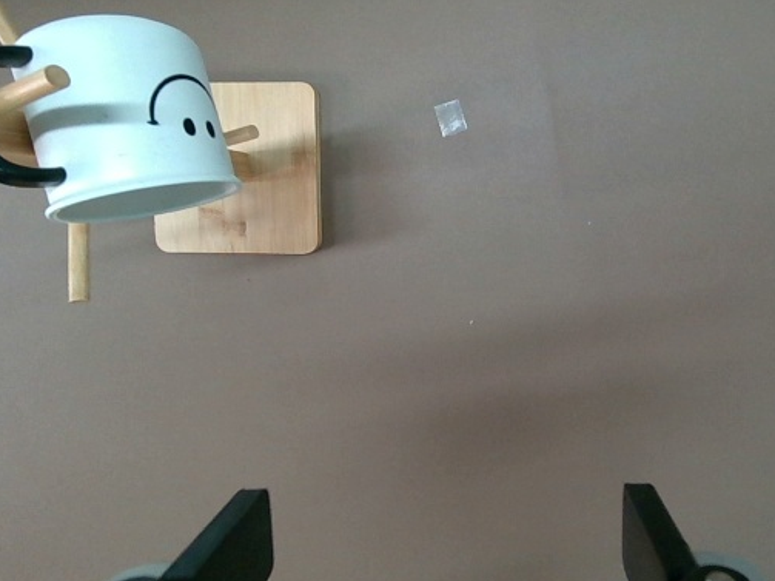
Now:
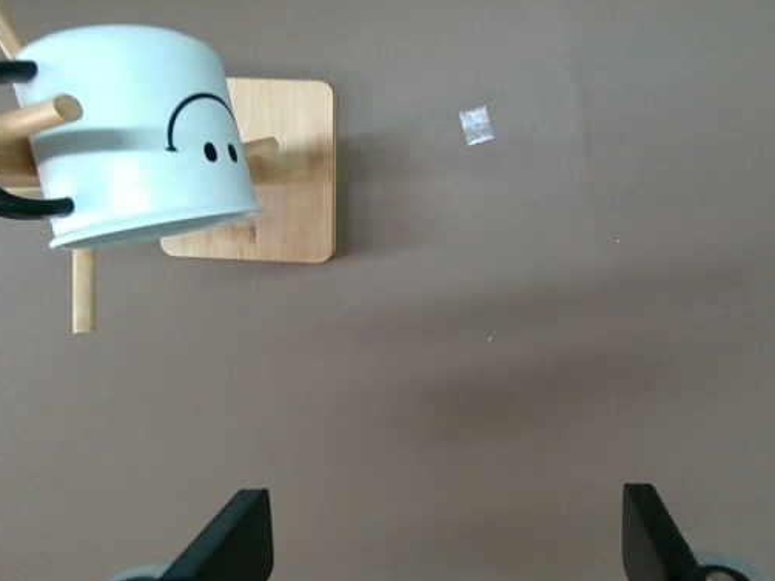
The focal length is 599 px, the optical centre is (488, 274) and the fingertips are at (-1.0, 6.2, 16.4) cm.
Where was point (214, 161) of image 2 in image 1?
[193, 135]
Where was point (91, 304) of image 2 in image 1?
[86, 276]
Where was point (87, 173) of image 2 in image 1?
[77, 144]
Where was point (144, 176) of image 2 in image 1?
[128, 146]
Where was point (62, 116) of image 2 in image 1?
[52, 84]
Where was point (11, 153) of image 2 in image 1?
[10, 132]
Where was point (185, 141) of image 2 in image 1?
[166, 116]
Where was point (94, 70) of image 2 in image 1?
[83, 51]
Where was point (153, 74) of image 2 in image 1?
[135, 56]
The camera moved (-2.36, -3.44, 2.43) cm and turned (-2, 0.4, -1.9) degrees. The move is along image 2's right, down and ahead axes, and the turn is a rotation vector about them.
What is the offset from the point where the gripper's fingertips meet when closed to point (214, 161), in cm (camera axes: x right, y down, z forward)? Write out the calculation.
Same point in image 1: (193, 135)
Lens distortion: small
Without the rotation = (193, 135) rotated by (2, -0.4, 1.9) degrees = (190, 102)
Shift in y = 102 - 161 = -59 px
Pixels from centre = 102 - 274 = -172 px
Depth = (focal length * move down - pixels from centre * move ahead) / shift = (599 * (-3.44) - (-172) * 2.43) / (-59) = (-2060.56 - (-417.96)) / (-59) = -1642.6 / (-59) = 27.8 cm
Right of the camera = (x - centre x) * depth / focal length = (214 - 488) * 27.8 / 599 = -12.7 cm
Down from the camera = (y - centre y) * depth / focal length = (161 - 274) * 27.8 / 599 = -5.2 cm
Offset = (right, down, depth) - fingertips = (-12.7, -5.2, 27.8) - (-1.0, 6.2, 16.4) = (-11.7, -11.4, 11.4) cm
Between the fingers? no
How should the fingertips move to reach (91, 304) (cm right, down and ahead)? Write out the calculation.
Same point in image 1: (86, 276)
Lens distortion: small
Without the rotation = (86, 276) rotated by (2, -0.4, 1.9) degrees = (80, 242)
Shift in y = 242 - 304 = -62 px
Pixels from centre = 242 - 274 = -32 px
Depth = (focal length * move down - pixels from centre * move ahead) / shift = (599 * (-3.44) - (-32) * 2.43) / (-62) = (-2060.56 - (-77.76)) / (-62) = -1982.8 / (-62) = 32.0 cm
Right of the camera ~ -21.5 cm
Down from the camera ~ 1.6 cm
Offset = (right, down, depth) - fingertips = (-21.5, 1.6, 32.0) - (-1.0, 6.2, 16.4) = (-20.5, -4.6, 15.6) cm
Between the fingers? no
